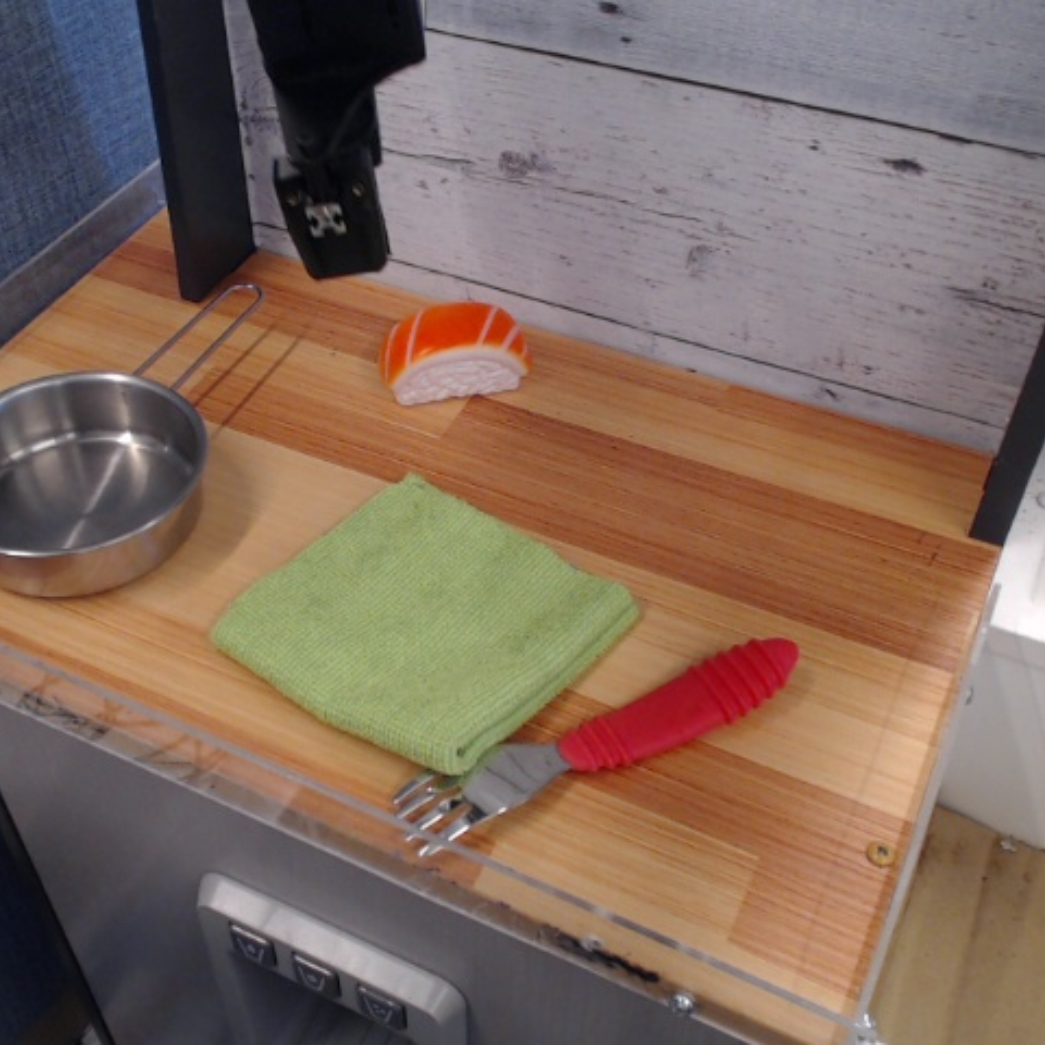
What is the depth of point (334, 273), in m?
0.43
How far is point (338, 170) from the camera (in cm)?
38.4
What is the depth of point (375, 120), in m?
0.45
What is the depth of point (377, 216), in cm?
40.1
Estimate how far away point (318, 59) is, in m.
0.39
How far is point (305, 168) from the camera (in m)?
0.38
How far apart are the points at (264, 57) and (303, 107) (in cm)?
2.0
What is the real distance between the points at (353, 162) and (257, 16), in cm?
4.7
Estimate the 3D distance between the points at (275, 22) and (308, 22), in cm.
0.9
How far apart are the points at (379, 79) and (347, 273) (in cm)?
6.6
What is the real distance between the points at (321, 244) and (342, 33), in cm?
6.6
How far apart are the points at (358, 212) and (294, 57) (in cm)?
4.7
